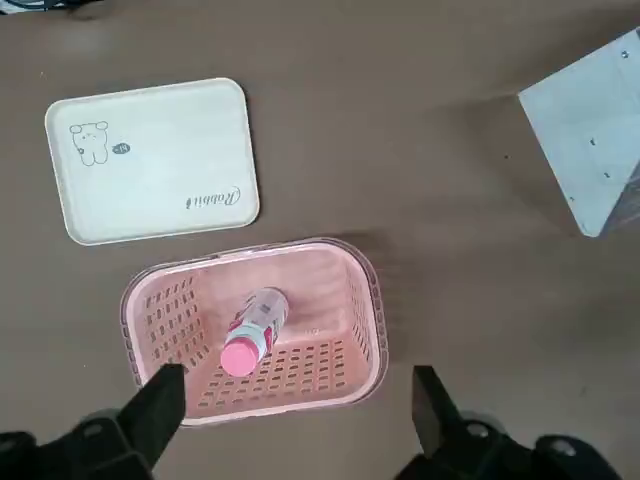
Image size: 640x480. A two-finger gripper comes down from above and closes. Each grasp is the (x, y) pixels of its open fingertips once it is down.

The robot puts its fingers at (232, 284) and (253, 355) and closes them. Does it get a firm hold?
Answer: No

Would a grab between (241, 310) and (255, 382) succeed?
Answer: Yes

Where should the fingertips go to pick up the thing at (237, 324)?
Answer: [[214, 362], [280, 342]]

